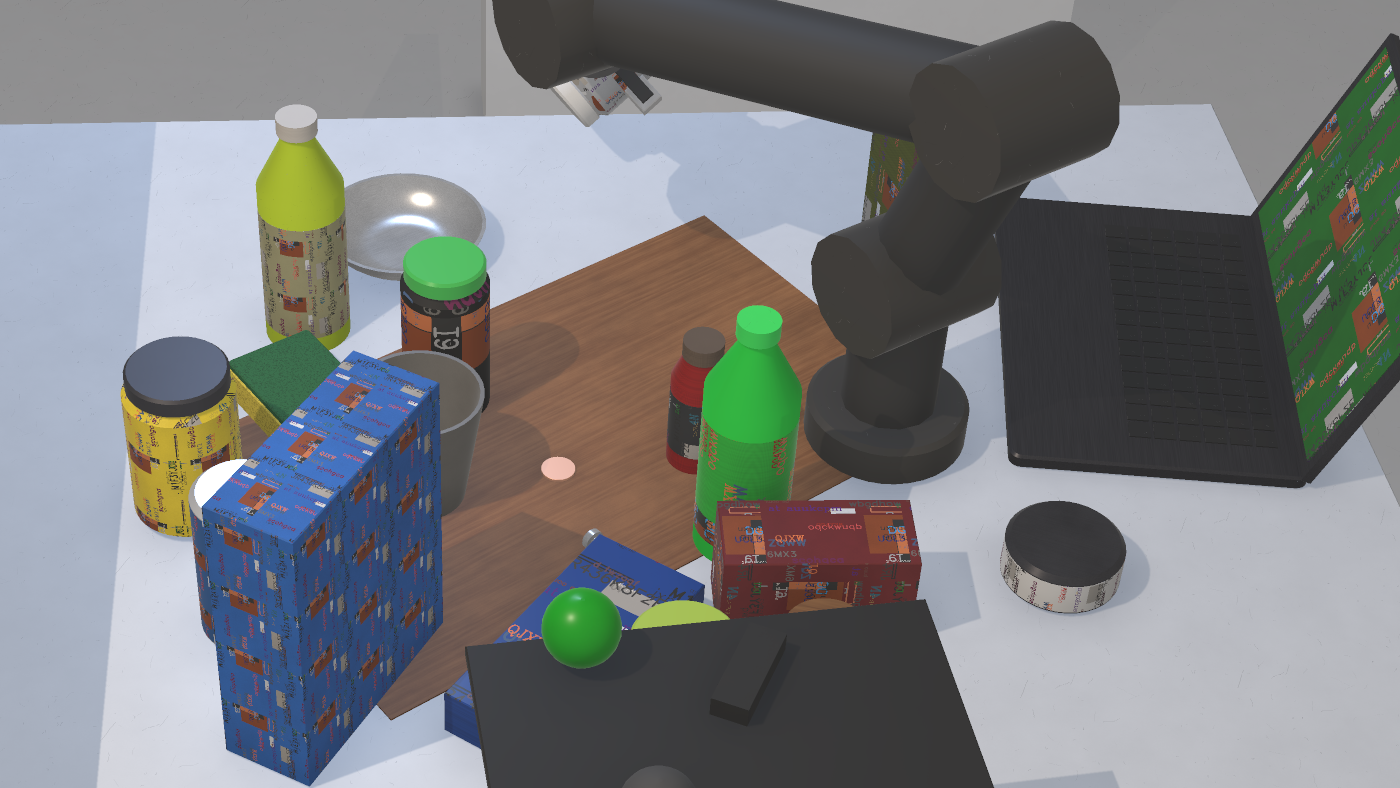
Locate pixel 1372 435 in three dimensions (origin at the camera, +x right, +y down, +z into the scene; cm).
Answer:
(84.4, 5.2, 311.2)

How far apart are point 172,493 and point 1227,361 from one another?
0.808 m

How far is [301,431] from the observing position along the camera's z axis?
1.498m

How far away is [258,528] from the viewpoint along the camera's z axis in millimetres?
1433

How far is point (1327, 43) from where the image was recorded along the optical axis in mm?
3804

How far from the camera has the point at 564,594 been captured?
1.367 m

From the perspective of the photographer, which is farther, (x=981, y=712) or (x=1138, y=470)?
(x=1138, y=470)

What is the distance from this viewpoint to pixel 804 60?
1634 millimetres

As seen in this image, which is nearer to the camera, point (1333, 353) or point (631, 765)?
point (631, 765)

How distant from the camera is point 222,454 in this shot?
169.0cm

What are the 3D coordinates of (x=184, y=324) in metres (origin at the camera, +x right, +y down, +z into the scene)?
(-0.396, -0.053, 1.904)

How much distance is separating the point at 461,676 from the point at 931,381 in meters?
0.421

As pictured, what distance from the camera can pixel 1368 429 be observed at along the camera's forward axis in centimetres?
312.0

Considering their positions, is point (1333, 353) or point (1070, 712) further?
point (1333, 353)

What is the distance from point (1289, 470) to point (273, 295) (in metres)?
0.767

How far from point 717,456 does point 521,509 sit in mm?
171

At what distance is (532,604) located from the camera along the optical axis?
1.648 meters

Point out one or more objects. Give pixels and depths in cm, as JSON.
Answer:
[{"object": "ball", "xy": [581, 628], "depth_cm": 135.1}, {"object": "bottle", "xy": [747, 423], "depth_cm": 164.7}]
